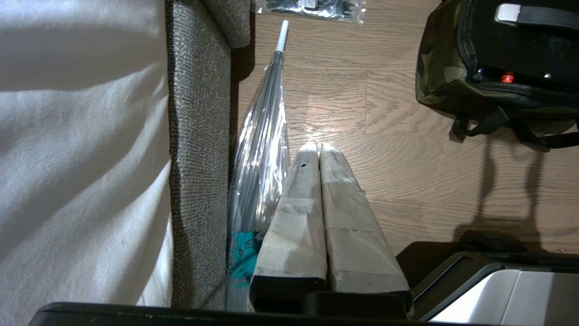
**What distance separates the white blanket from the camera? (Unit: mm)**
165

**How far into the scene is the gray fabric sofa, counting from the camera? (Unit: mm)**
337

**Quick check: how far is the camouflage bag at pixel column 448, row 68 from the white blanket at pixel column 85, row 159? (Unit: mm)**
510

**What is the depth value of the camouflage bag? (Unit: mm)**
474

